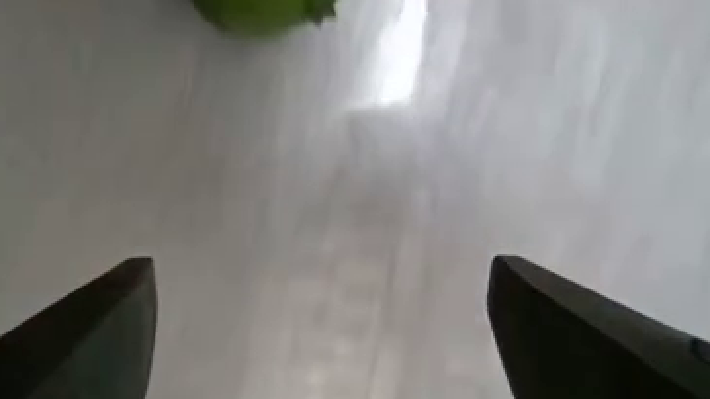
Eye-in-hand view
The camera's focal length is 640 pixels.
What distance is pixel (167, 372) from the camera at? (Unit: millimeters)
I'd say 189 millimeters.
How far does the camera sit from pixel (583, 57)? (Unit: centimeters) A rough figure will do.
Roughly 19 centimeters.
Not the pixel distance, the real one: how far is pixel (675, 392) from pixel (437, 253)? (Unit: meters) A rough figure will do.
I'd say 0.13 meters.
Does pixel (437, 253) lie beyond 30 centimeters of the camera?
no
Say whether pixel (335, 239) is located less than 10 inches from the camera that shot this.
yes
